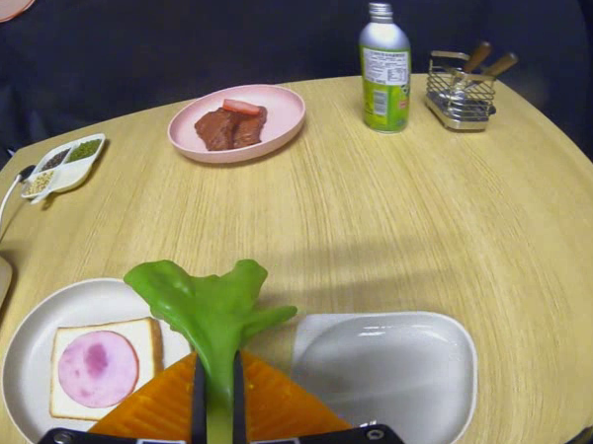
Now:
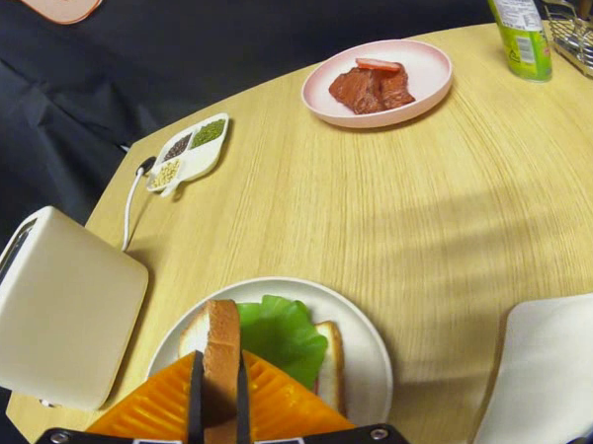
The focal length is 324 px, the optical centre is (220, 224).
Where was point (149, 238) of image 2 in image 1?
[17, 240]
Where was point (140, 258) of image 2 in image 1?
[7, 256]
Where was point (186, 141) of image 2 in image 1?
[63, 155]
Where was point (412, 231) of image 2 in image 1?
[229, 251]
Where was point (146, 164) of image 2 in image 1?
[25, 171]
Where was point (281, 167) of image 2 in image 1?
[135, 189]
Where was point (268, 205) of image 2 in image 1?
[118, 221]
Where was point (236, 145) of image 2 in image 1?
[105, 165]
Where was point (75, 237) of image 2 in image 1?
out of view
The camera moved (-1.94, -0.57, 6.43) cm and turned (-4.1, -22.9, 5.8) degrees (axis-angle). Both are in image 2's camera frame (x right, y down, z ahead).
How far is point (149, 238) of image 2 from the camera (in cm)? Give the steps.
Match in image 1: (17, 240)
Lens distortion: too large to triangulate
Depth by eye ≈ 47.2 cm
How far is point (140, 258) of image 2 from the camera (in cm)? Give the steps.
Match in image 1: (7, 256)
Lens distortion: too large to triangulate
Depth by eye ≈ 45.4 cm
